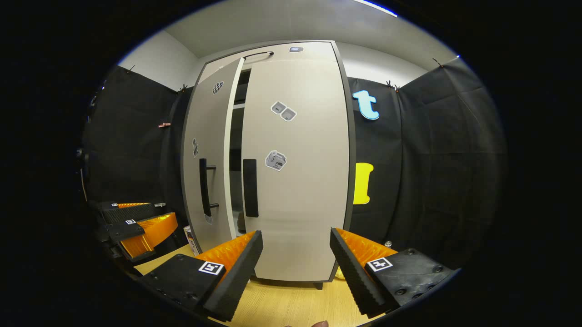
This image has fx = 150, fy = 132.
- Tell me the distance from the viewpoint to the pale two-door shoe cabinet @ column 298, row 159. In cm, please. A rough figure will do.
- 31 centimeters
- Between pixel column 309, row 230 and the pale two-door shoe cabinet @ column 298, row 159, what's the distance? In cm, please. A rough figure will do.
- 20 centimeters
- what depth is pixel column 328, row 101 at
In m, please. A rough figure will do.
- 0.31 meters
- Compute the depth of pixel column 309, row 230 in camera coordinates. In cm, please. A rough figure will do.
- 32 centimeters
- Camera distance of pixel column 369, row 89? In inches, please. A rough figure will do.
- 34 inches
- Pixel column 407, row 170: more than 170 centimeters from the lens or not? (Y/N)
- N
